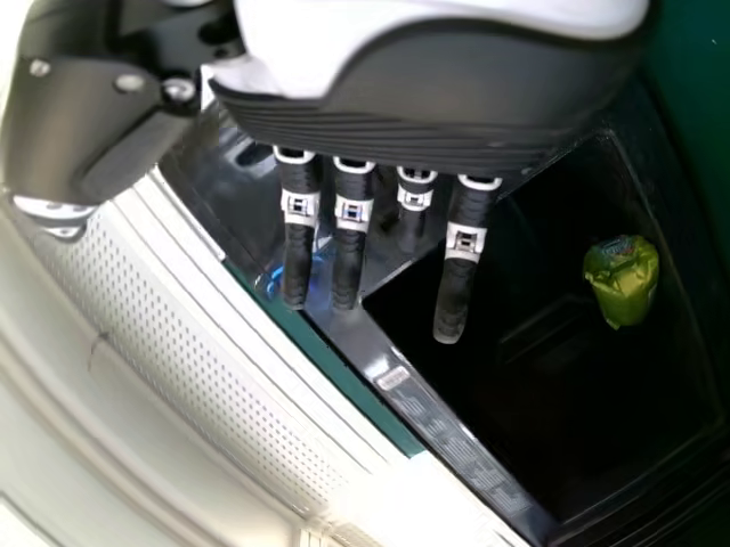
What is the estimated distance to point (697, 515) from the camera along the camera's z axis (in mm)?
206

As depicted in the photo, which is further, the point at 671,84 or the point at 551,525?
the point at 551,525

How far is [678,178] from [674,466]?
0.23 metres

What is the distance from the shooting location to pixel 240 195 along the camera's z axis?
20.3 centimetres

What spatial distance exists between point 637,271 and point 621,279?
0.01 m

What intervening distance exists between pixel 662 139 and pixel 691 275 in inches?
3.74

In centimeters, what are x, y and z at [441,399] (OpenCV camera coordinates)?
(3.8, 9.5, 24.8)

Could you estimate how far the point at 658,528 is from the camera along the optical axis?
219 millimetres

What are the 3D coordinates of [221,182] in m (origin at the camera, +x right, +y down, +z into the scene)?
(-0.081, -0.032, 0.202)

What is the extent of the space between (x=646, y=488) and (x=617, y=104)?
0.29m

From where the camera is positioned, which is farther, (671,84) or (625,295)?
(625,295)

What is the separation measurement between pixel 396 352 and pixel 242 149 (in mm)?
142

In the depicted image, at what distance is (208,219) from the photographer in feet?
0.68

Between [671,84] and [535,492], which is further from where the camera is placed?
[535,492]

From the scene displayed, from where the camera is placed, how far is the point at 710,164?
197 millimetres

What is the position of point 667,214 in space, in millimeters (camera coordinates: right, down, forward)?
(178, -20, 222)

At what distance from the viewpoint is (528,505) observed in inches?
10.49

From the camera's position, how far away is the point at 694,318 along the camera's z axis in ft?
0.79

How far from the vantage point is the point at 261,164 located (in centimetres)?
19.8

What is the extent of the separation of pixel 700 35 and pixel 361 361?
258 millimetres

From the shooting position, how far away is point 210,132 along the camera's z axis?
194mm
